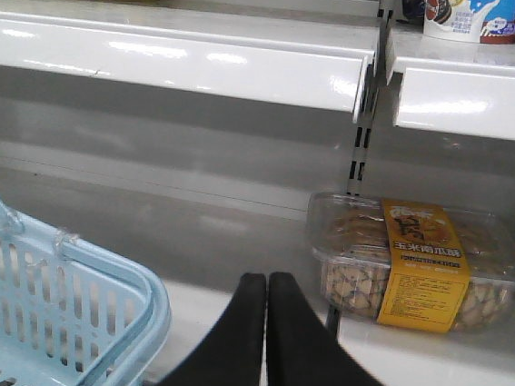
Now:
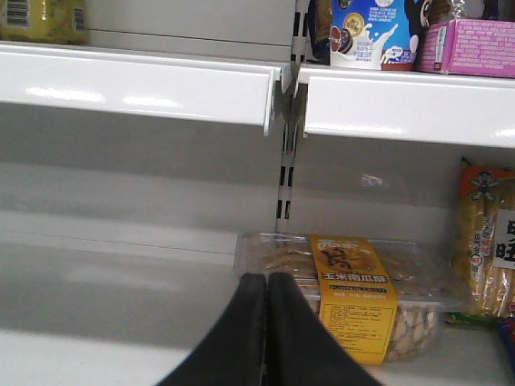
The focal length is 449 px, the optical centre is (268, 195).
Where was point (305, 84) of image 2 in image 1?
[400, 74]
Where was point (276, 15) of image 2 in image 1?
out of view
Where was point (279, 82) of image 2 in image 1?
[371, 65]
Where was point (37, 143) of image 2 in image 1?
[126, 95]
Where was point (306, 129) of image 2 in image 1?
[398, 122]
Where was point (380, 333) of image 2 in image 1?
[448, 305]
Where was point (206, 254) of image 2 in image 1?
[278, 209]
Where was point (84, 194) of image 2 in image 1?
[168, 145]
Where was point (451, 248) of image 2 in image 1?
out of view
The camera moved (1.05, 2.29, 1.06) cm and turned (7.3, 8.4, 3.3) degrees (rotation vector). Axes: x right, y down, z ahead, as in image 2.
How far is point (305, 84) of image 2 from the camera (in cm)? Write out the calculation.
Same point in image 1: (400, 74)
Lens distortion: small
With the camera's turn undone = (400, 74) rotated by (-7.3, -8.4, -3.3) degrees = (323, 131)
Disparity in y = 131 - 84 = 47 px
Pixels from centre = 131 - 195 = -64 px
Depth = (focal length * move down - pixels from centre * move ahead) / disparity = (449 * 2.29 - (-64) * 1.06) / 47 = (1028.21 - (-67.84)) / 47 = 1096.05 / 47 = 23.3 cm
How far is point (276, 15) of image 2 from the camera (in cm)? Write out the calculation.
Same point in image 1: out of view, so can't triangulate
Depth: about 56.7 cm
